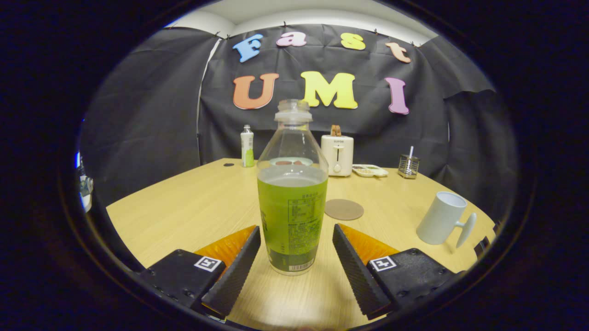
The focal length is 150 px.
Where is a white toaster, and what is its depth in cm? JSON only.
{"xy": [336, 145], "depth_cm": 51.1}
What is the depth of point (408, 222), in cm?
22.0
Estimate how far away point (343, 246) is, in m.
0.103
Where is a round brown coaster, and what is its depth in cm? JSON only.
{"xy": [342, 209], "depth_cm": 29.8}
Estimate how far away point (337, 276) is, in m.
0.122
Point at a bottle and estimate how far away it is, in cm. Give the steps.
Pixel: (291, 162)
Opposite edges: (258, 187), (326, 187)
Size in the image = 326 - 258 = 68 px
Actual size: about 4.7 cm
Depth = focal length * actual size / size in the image = 150 * 4.7 / 68 = 10.4 cm
